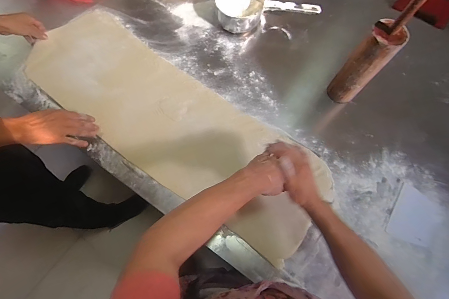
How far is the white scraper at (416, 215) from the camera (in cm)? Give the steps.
Edges: (419, 191), (399, 239)
Real size ≈ 13.9 cm
Size in pixels = √((419 − 399)² + (239 − 191)²) = 52 px
Focal length ≈ 250 px
Distance = focal length × real size / size in pixels = 250 × 13.9 / 52 = 66.8 cm
